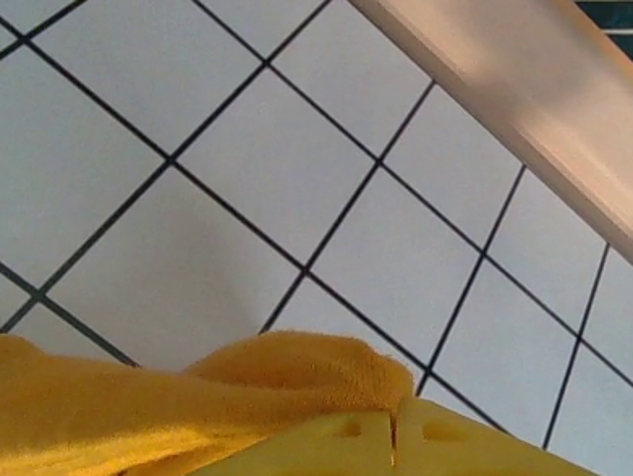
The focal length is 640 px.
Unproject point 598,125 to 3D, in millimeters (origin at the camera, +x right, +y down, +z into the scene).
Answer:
(212, -85, 460)

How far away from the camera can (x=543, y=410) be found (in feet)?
1.395

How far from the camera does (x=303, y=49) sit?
1.431ft

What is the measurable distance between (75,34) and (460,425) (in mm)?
353

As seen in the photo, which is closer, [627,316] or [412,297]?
[412,297]

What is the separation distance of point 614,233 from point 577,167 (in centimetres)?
7.0

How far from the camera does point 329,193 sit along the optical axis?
0.407m

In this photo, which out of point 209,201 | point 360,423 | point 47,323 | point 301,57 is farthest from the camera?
point 301,57

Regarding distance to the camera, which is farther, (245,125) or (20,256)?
(245,125)

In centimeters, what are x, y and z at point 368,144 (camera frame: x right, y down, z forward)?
(3.6, -6.4, 43.4)

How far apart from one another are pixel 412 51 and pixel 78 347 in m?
0.318

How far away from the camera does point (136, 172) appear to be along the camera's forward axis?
14.04 inches

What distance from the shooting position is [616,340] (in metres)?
0.478

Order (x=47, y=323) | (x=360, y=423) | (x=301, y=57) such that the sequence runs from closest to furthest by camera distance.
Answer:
(x=360, y=423)
(x=47, y=323)
(x=301, y=57)

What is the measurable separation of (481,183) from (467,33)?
0.113 meters

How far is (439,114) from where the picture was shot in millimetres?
474

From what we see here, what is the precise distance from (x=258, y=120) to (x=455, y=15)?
6.78 inches

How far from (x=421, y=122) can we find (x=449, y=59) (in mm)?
61

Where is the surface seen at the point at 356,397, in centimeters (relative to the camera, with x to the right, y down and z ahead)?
(0.6, 2.2, 9.2)

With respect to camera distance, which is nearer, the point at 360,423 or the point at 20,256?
the point at 360,423

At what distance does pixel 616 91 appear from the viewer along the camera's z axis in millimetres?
435

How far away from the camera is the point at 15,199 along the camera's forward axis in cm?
32.6

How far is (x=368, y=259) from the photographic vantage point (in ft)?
1.325
